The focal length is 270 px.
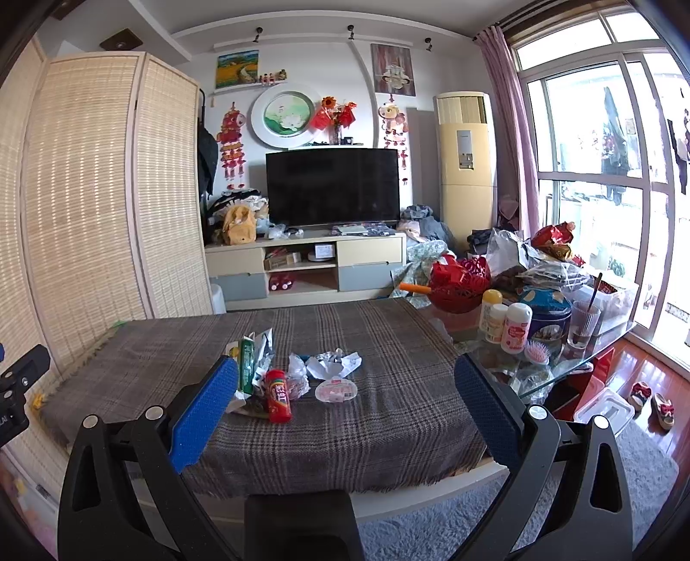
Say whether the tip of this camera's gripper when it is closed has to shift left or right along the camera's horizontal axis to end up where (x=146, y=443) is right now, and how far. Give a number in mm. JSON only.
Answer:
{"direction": "left", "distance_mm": 57}

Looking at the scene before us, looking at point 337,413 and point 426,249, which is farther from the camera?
point 426,249

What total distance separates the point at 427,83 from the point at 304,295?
7.483 ft

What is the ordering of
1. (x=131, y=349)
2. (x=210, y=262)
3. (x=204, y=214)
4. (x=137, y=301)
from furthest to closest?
(x=204, y=214) > (x=210, y=262) > (x=137, y=301) > (x=131, y=349)

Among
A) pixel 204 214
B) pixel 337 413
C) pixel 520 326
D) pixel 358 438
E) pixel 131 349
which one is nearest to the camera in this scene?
pixel 358 438

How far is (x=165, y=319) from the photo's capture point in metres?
0.723

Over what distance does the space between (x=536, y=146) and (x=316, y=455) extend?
2.455 m

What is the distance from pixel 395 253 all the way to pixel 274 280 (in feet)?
2.895

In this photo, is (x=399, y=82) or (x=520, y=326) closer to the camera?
(x=520, y=326)

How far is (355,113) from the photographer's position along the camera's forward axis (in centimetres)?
197.4

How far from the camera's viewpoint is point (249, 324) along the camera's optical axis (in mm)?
700

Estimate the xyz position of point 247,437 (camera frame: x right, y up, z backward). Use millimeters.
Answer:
(-142, -226, -327)

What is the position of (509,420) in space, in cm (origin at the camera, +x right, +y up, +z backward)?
(5.1, -4.2, -6.3)

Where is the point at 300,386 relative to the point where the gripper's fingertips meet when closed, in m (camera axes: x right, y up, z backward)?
(-0.073, -0.129, -0.279)

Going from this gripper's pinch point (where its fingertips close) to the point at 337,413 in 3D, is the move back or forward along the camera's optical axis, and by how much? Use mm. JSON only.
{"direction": "forward", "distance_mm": 253}

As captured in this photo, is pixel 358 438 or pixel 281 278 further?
pixel 281 278

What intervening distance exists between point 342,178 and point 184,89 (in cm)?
138.3

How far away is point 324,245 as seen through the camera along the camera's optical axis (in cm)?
178.3

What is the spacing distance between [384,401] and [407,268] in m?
1.523

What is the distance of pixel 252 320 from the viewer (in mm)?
725

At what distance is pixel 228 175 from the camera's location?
1.990 m

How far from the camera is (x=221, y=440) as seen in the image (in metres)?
0.313

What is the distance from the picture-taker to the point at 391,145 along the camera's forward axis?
2097 mm

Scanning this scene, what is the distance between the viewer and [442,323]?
2.123 ft

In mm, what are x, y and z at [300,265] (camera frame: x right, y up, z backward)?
(-306, 129, -1833)

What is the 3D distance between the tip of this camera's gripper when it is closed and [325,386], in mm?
331

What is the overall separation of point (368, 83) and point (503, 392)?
259.4 cm
